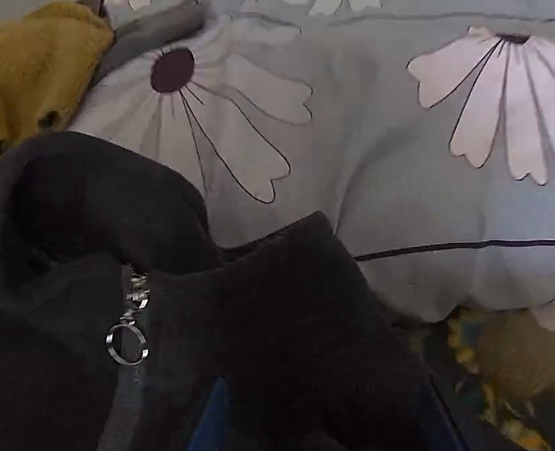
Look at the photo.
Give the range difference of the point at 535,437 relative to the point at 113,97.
-4.8 inches

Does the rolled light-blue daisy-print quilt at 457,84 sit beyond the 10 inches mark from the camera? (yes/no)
no

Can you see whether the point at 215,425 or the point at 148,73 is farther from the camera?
the point at 148,73

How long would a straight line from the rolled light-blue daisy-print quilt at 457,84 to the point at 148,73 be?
8.0 inches

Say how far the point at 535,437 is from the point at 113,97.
13.2 inches

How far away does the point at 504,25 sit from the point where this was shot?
11.0 inches

